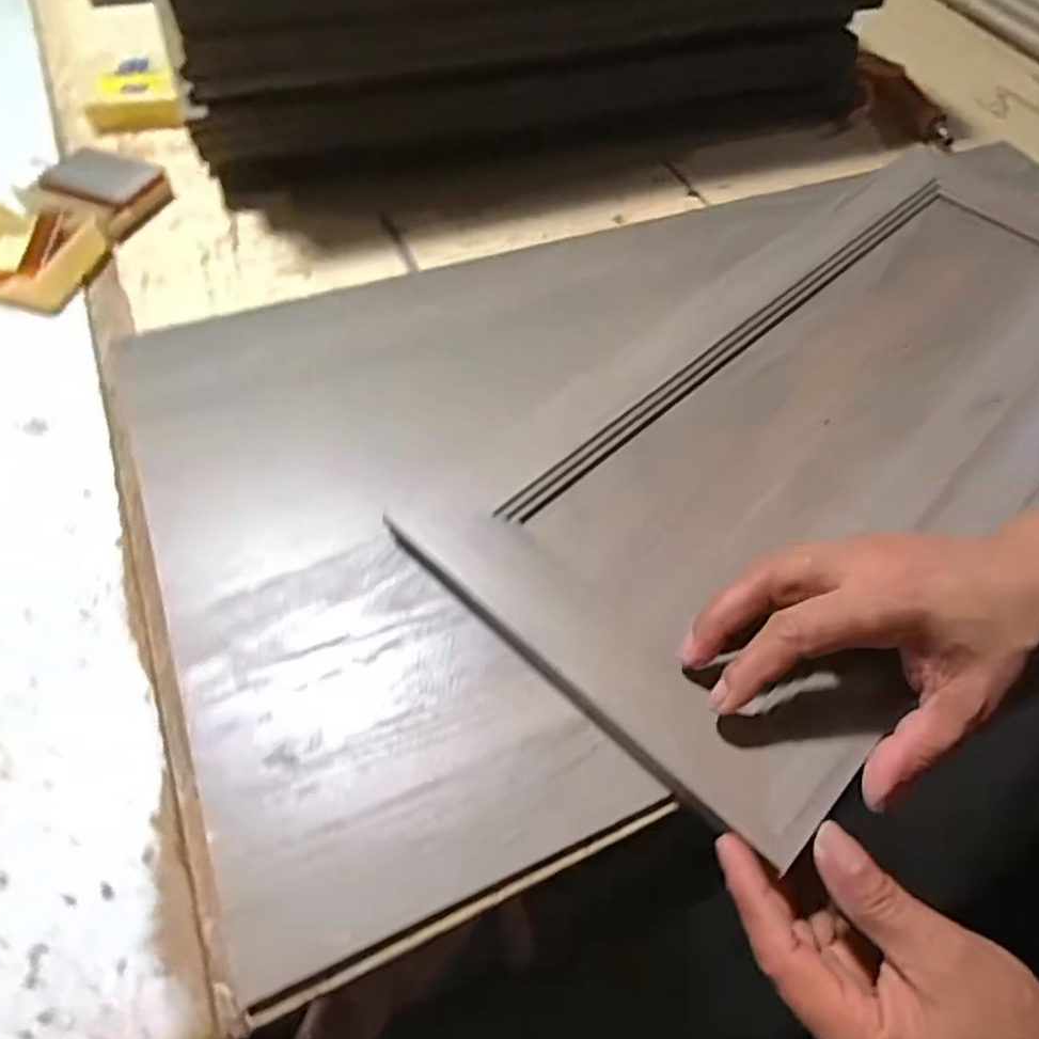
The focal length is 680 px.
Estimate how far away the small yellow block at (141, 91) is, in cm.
52.6
